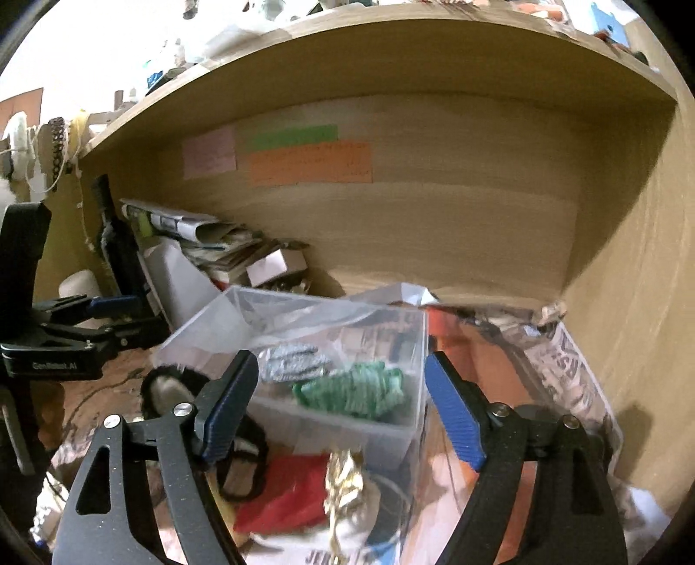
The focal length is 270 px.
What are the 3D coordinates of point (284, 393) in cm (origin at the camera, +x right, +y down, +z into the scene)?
(-6.2, 11.4, 27.3)

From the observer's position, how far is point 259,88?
0.743 ft

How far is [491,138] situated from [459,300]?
0.249m

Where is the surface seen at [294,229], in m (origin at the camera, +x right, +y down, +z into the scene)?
(-0.079, -0.098, 0.435)

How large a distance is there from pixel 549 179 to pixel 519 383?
274 millimetres

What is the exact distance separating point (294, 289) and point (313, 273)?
0.209 ft

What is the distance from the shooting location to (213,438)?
0.209ft

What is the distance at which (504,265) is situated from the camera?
1.136ft

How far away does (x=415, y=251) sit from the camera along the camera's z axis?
387mm

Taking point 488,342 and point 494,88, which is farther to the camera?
point 488,342

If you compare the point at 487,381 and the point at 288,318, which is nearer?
the point at 487,381

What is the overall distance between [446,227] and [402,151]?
0.408 feet

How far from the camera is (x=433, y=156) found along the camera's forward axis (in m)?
0.315

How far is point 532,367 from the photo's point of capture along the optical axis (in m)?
0.271

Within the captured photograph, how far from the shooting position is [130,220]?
1.186 feet

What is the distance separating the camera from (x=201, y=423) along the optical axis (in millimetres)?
64

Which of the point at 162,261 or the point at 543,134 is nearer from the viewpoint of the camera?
the point at 543,134
